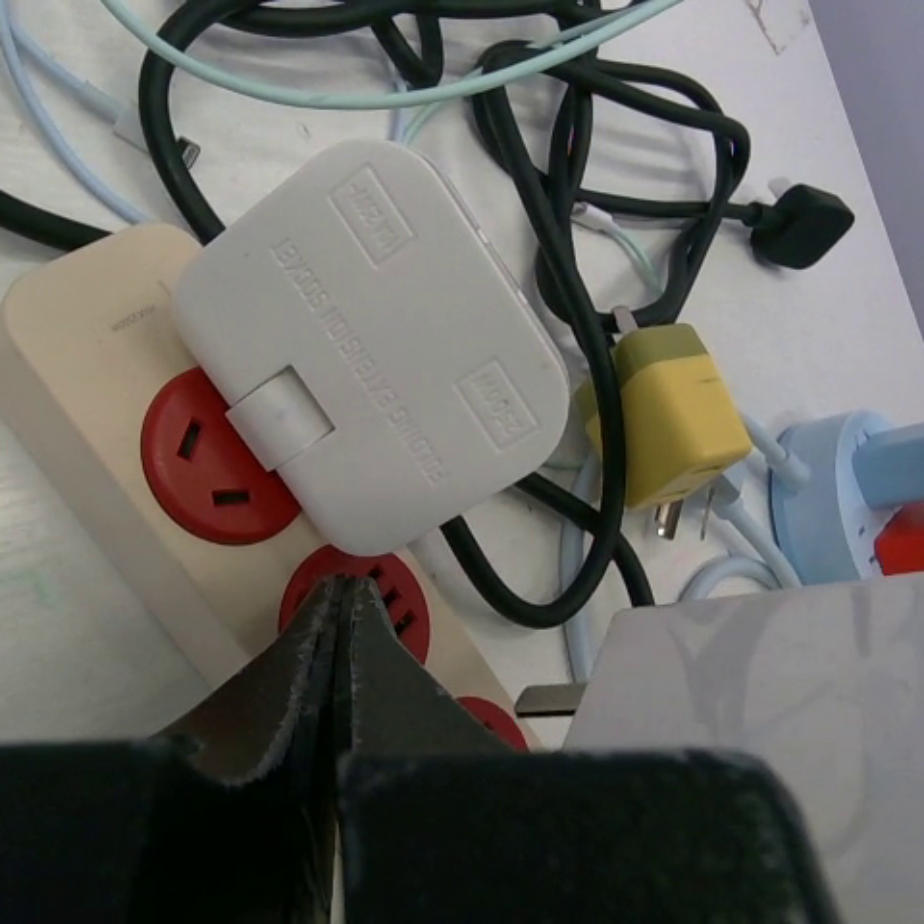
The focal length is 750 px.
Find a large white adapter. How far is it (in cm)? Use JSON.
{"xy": [385, 370], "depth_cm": 12.7}
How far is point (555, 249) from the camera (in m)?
0.228
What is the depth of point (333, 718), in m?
0.086
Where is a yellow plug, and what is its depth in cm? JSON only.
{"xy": [680, 418], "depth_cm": 21.0}
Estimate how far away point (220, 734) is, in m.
0.078
